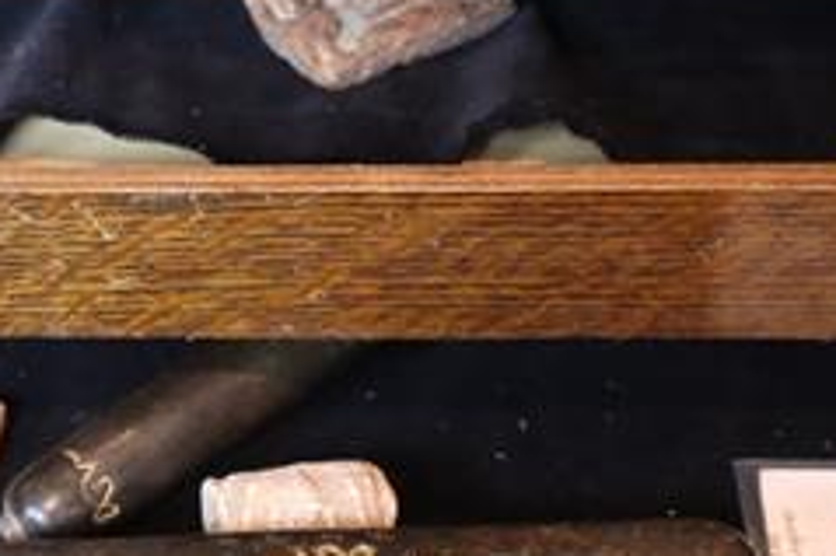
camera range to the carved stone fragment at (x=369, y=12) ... 60.9 centimeters
